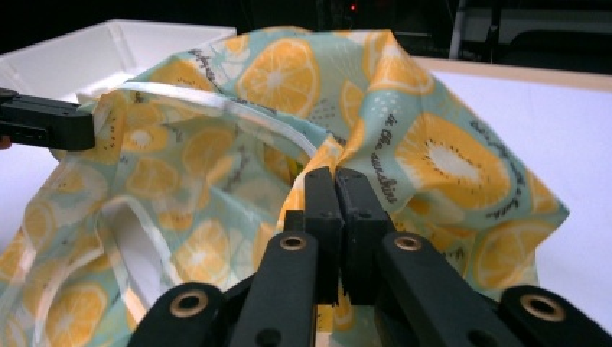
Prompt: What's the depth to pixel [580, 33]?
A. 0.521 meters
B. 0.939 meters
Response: B. 0.939 meters

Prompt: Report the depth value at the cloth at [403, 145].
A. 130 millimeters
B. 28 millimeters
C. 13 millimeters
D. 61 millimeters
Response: A. 130 millimeters

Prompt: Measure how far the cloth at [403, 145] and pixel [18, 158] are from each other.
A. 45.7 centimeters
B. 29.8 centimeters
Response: A. 45.7 centimeters

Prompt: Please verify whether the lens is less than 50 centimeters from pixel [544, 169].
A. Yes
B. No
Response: A. Yes

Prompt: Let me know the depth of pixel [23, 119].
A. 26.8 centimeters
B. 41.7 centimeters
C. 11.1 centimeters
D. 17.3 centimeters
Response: D. 17.3 centimeters

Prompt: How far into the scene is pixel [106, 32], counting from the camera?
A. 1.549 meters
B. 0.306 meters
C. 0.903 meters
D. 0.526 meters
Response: D. 0.526 meters

